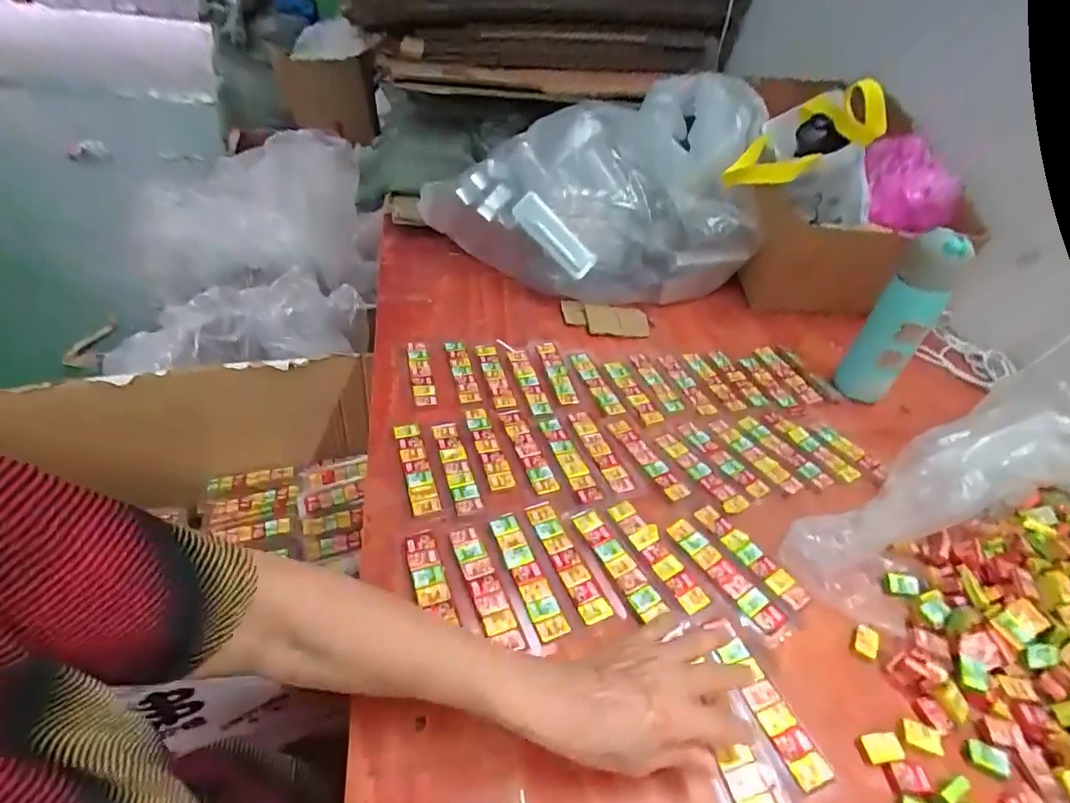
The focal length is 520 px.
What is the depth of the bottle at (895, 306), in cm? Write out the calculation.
Edge pixels: (953, 230), (853, 401)
Physical size ~ 24.5 cm
Apparent size = sqrt((953 - 853)**2 + (401 - 230)**2) = 198 px
Depth = focal length * physical size / apparent size = 520 * 24.5 / 198 = 64.3 cm
